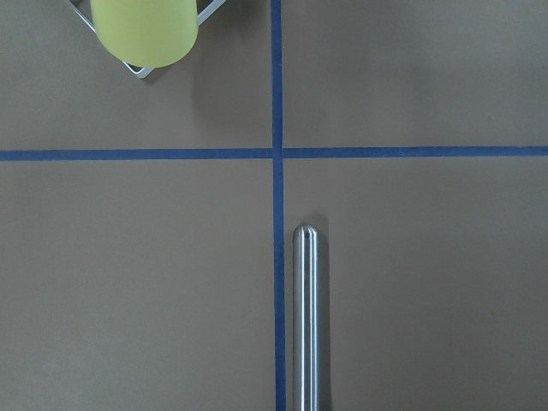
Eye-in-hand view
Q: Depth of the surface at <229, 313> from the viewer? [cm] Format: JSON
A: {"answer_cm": 38.1}
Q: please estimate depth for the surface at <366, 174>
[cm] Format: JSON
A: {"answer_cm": 38.3}
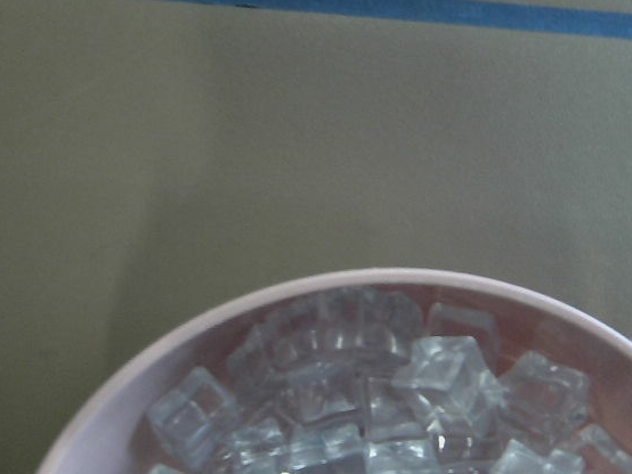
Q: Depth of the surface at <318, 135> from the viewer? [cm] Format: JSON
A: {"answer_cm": 22.0}
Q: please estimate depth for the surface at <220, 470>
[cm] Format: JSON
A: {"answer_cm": 18.0}
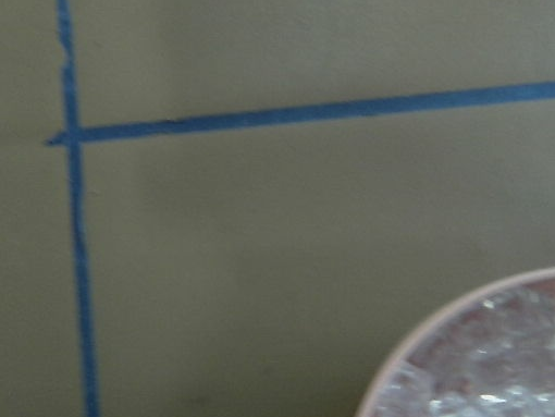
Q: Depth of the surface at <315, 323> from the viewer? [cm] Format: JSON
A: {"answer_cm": 32.0}
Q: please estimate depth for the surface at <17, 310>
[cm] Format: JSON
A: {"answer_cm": 34.4}
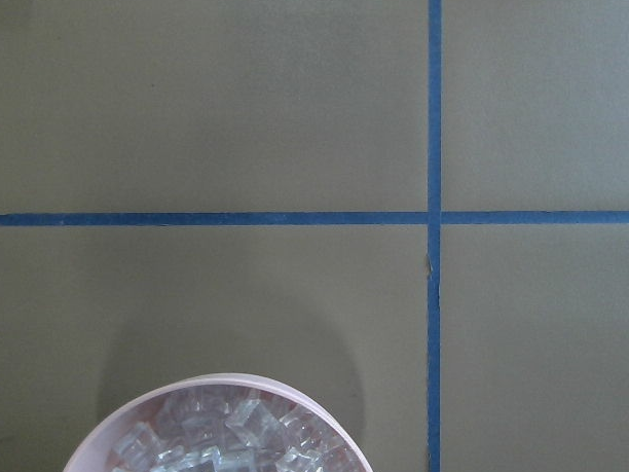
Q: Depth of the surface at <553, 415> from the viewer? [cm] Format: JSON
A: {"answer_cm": 37.6}
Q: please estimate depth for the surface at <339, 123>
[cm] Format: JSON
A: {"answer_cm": 37.1}
